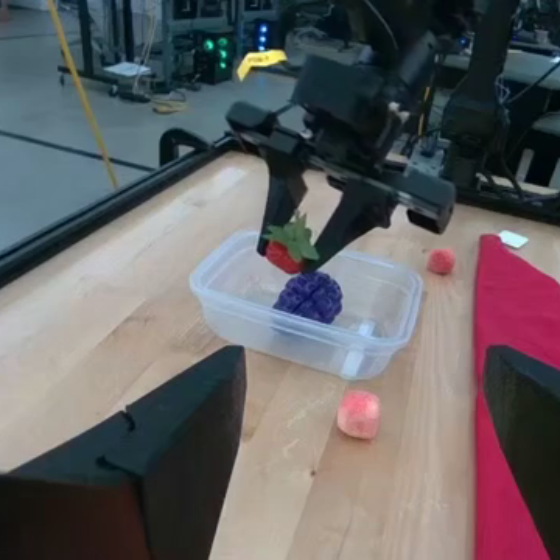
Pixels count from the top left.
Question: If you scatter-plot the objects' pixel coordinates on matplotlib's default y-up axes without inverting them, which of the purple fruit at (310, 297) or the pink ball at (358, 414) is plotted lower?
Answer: The purple fruit.

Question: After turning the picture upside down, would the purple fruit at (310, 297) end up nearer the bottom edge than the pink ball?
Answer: Yes.

